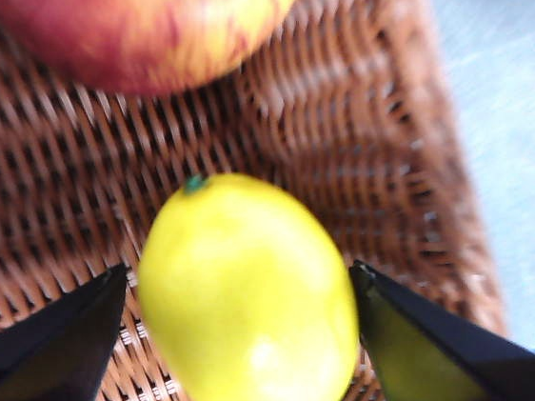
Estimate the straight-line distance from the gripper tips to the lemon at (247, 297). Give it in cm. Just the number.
2.9
